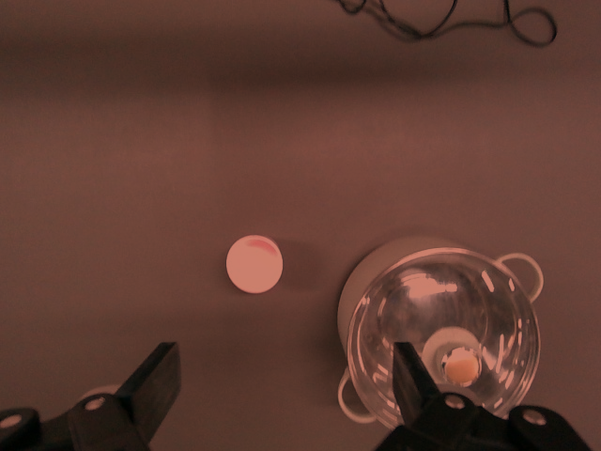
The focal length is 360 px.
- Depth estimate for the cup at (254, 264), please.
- The depth is 0.526 m.
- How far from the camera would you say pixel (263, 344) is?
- The camera is 0.583 m from pixel (263, 344).
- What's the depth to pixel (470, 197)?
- About 0.565 m from the camera.
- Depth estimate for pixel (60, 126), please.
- That's 0.561 m.
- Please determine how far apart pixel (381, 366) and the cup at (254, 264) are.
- Best guess: 0.224 m.
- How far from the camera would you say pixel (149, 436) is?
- Maybe 0.135 m.
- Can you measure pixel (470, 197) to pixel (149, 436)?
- Around 0.549 m.
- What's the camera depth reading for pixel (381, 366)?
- Roughly 0.491 m from the viewpoint.
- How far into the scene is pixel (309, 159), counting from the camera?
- It's 0.563 m away.
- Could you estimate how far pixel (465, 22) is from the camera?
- The depth is 0.548 m.
